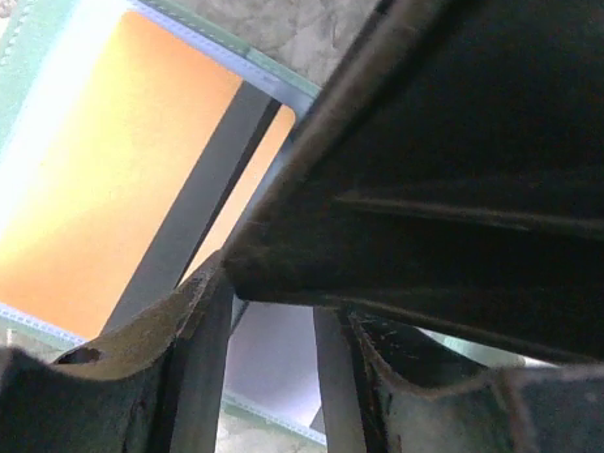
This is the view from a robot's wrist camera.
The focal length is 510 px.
### I'd like the distance from the camera to the pale white-grey card at [270, 362]. A rough figure will do.
Around 6 inches.

### Looking at this photo, what's the depth of the tan-brown credit card at [107, 188]? A rough figure will do.
Around 5 inches.

### Can you tell me whether the spot at pixel [145, 166] or the spot at pixel [505, 192] is closer to the camera?
The spot at pixel [505, 192].

### Tell me the distance from the camera to the spot at pixel [148, 221]. A rough figure will do.
Around 6 inches.

### i need the depth for the spot at pixel [8, 58]
A rough figure will do.
Around 5 inches.

### What's the z-distance of the spot at pixel [397, 306] from the camera? A rough figure will do.
Around 3 inches.

### Tell me the distance between the tan-brown credit card at [107, 188] and the pale white-grey card at [270, 362]. A rough figure will do.
Around 3 inches.

